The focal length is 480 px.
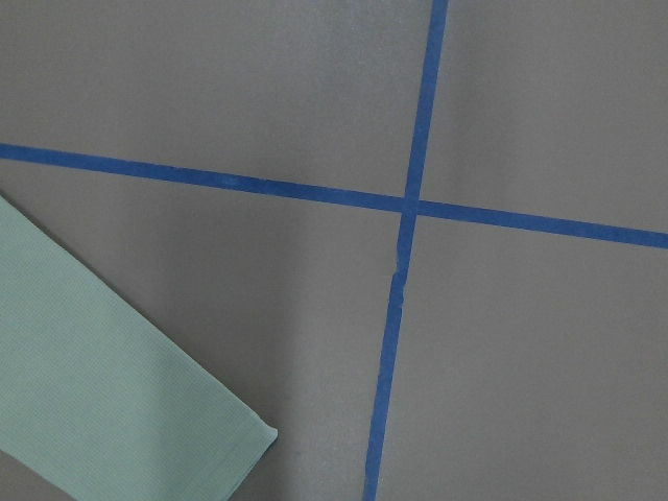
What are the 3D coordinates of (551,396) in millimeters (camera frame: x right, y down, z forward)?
(145, 99, 323)

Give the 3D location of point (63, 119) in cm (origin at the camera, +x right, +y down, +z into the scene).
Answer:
(-18.1, -8.6, 32.1)

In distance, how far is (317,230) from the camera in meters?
0.32

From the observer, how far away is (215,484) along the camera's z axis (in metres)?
0.33

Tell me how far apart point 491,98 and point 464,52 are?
0.04m

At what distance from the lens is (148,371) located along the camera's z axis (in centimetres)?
32.5

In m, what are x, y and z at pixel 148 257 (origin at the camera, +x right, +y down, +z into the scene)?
(-0.125, 0.006, 0.323)

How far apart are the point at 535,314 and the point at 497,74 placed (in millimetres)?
161

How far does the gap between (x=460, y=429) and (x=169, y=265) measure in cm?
22.4

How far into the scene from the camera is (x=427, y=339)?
1.059ft

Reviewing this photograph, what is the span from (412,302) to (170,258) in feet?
0.54

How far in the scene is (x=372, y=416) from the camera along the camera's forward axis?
0.32 meters

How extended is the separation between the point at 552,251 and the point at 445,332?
0.293 feet

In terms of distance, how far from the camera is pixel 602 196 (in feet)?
1.04

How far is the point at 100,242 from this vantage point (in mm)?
324

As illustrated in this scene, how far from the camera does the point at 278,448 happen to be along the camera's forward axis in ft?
1.07

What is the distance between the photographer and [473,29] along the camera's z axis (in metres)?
0.32

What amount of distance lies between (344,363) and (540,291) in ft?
0.46
